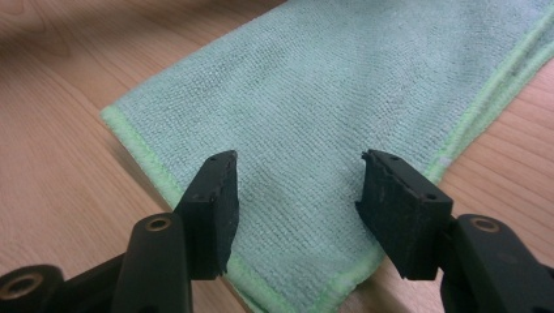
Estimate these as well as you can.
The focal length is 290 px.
Prompt: Find the real distance, not the image one, between the spot at <471, 198> and the spot at <397, 59>. A rough figure will do. Reply in plain English.
Response: approx 7 centimeters

Prompt: the depth at the spot at <241, 89>? A rough figure will do. Reply in plain English.
Response: Approximately 13 centimeters.

Prompt: Please tell me the depth of the spot at <350, 78> as seen from the camera. A rough figure will do. Reply in plain English.
Response: I'd say 13 centimeters.

Prompt: How far back from the spot at <438, 133> is the spot at <397, 59> along the optical axis? A rough figure will do. Reply in plain English.
Response: It's 3 centimeters deeper.

Prompt: What distance is the spot at <438, 84> from the camera at? A rough figure will do. Reply in plain English.
Response: 12 centimeters, roughly.

Prompt: From where this photo was taken, how far away is the spot at <471, 198>? A rough figure will do. Reply in plain English.
Response: It's about 11 centimeters away.

Prompt: distance from camera to the spot at <226, 123>? A rough figure will do. Reply in plain English.
Response: Close to 12 centimeters.

